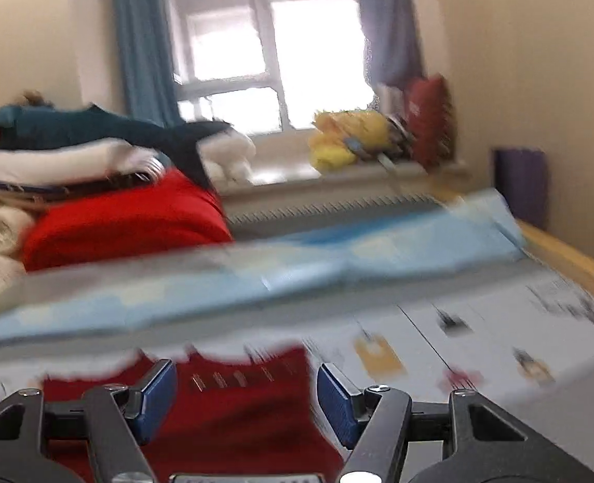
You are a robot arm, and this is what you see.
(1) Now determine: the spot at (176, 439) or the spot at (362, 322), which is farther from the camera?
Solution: the spot at (362, 322)
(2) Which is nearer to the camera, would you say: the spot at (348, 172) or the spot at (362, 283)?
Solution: the spot at (362, 283)
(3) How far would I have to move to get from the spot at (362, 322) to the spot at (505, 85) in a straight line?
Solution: 1298 mm
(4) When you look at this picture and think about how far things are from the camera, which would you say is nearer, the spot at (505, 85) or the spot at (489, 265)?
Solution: the spot at (489, 265)
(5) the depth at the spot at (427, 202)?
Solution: 1450 mm
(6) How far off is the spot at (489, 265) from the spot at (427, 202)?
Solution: 599 mm
